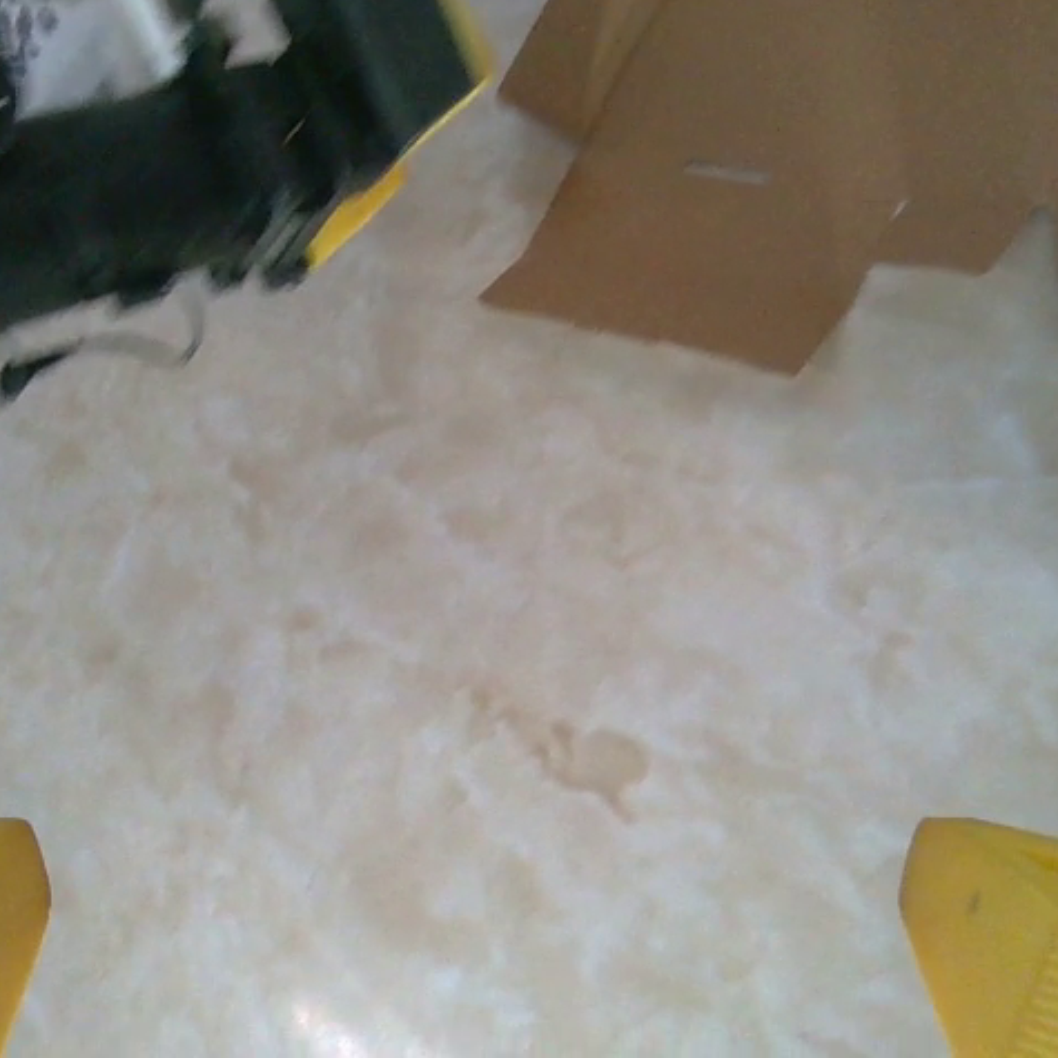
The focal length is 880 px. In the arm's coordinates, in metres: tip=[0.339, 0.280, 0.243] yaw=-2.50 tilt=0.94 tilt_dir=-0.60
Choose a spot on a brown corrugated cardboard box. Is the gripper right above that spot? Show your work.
Brown corrugated cardboard box: pixel (785, 139)
Going straight down, the gripper lands at: (754, 901)
Gap right in the picture ≈ 0.056 m
Gap up in the picture ≈ 0.305 m
Picture right, in the arm's axes = (cos(yaw), sin(yaw)) = (cos(-2.50), sin(-2.50)) = (-0.801, -0.598)
Picture up, in the arm's axes = (-sin(yaw), cos(yaw)) = (0.598, -0.801)
Move = gap right × picture right + gap up × picture up = 0.056 × (-0.801, -0.598) + 0.305 × (0.598, -0.801) = (0.138, -0.278) m
Target = tip + move = (0.339, 0.280) + (0.138, -0.278) = (0.477, 0.002) m
Distance to move = √(0.138² + (-0.278)²) = 0.310 m
Lined up (within 0.02 m)? 0.310 ≥ 0.02, so no
